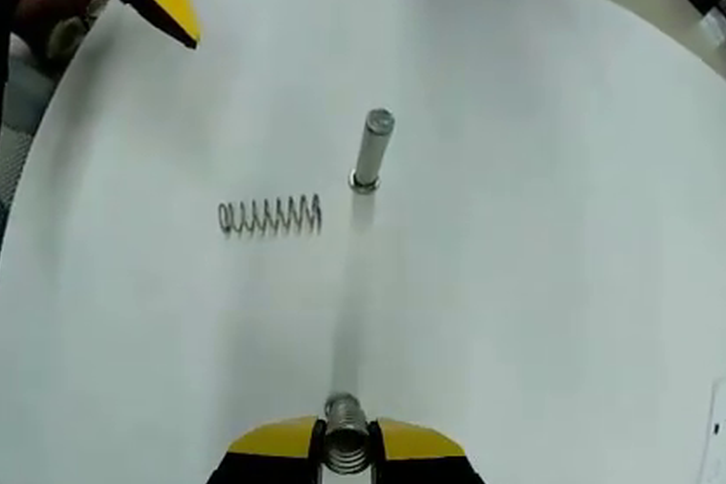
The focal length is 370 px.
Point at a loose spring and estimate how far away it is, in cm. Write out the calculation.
Location: (270, 213)
Opposite edges: (218, 218), (322, 213)
Apparent span = √((322 − 218)² + (218 − 213)²) = 104 px
True span ≈ 5.6 cm
Depth = focal length × true span ÷ apparent span = 370 × 5.6 ÷ 104 = 19.9 cm
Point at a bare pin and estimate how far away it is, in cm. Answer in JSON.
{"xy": [373, 150], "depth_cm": 15.5}
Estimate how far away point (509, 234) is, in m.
0.19
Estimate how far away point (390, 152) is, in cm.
20.1
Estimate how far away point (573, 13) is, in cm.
25.7
